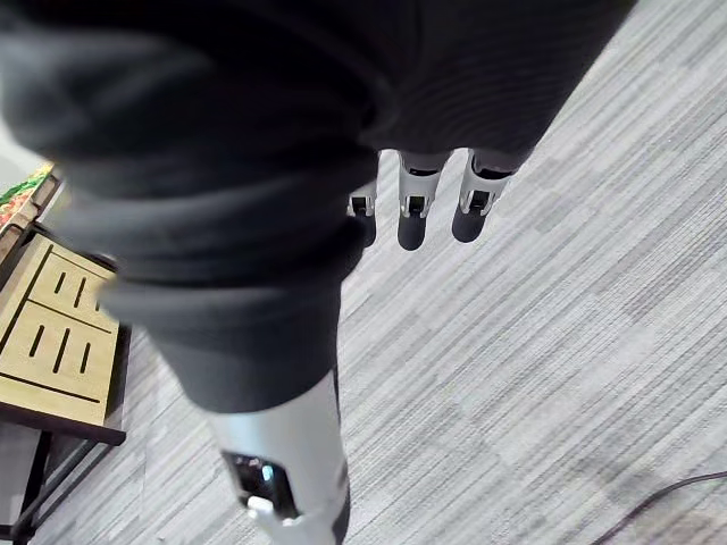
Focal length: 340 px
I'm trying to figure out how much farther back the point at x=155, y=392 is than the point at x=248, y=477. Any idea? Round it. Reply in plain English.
116 cm, approximately.
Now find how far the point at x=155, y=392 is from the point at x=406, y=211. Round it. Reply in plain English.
Approximately 136 cm.
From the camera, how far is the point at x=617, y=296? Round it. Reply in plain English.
56 cm from the camera.
